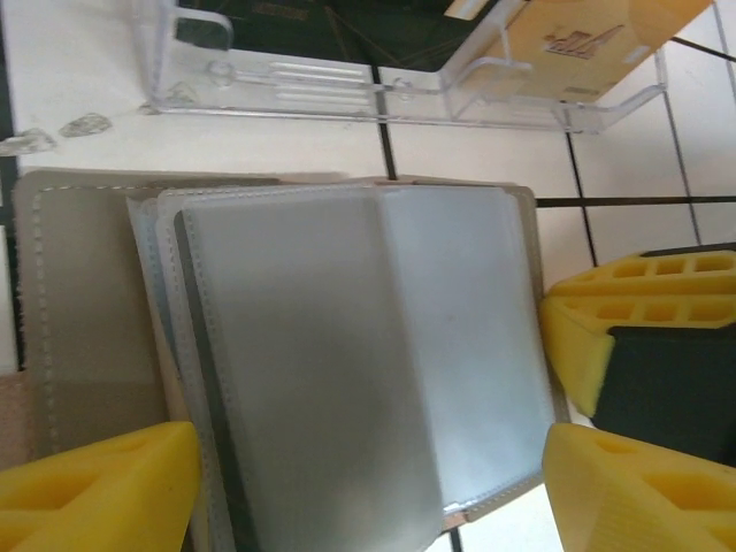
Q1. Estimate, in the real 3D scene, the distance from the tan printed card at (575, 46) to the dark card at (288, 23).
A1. About 109 mm, straight-line.

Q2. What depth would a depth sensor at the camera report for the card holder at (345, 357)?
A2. 118 mm.

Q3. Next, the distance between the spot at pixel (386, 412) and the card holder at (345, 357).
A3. It comes to 19 mm.

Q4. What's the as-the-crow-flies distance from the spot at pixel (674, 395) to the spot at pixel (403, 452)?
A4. ~75 mm

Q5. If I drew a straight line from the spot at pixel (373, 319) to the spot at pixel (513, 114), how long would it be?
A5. They're about 112 mm apart.

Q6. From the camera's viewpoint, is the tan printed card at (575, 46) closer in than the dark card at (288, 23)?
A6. no

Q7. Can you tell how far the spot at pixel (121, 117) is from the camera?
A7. The spot at pixel (121, 117) sits about 108 mm away.

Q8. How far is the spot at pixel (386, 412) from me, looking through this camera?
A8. The spot at pixel (386, 412) sits about 121 mm away.

